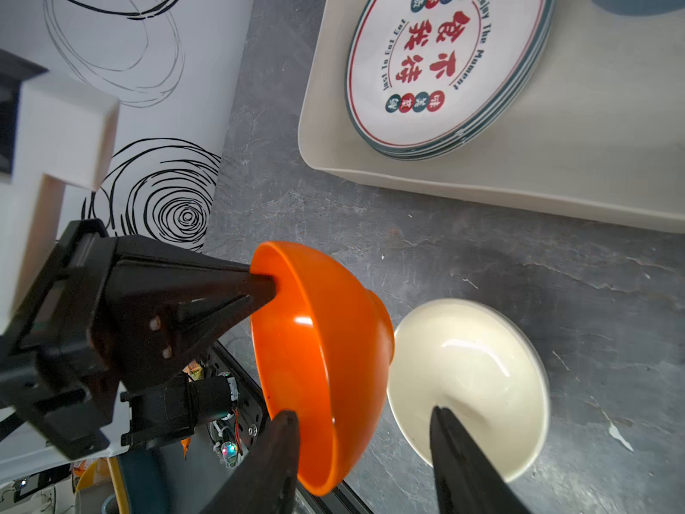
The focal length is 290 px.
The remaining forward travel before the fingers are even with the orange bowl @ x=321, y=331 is 27 mm.
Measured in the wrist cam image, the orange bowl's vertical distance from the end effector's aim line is 12 mm up.
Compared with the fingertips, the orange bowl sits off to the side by 15 mm to the left.
